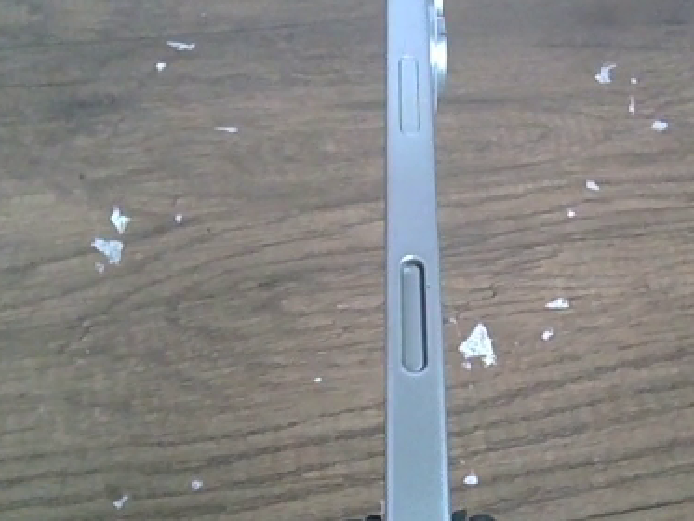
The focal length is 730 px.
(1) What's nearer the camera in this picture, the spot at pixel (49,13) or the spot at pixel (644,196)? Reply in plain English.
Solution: The spot at pixel (644,196), it seems.
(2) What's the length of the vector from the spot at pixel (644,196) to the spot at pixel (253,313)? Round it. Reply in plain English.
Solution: About 8 in.
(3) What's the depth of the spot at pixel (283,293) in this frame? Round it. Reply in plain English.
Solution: About 12 in.
